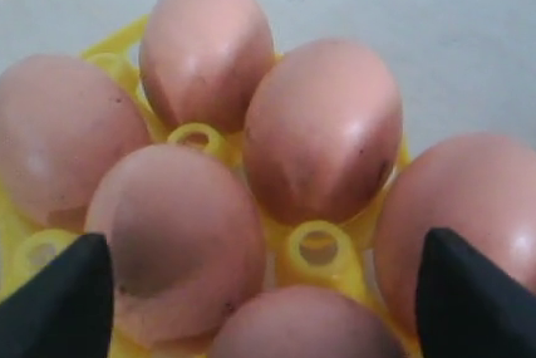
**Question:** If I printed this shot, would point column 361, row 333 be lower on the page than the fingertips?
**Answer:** Yes.

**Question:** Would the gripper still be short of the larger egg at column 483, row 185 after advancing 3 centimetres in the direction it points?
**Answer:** No.

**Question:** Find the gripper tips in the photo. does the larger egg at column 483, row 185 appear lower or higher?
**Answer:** Higher.

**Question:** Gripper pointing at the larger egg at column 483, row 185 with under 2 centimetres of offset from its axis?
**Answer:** No.

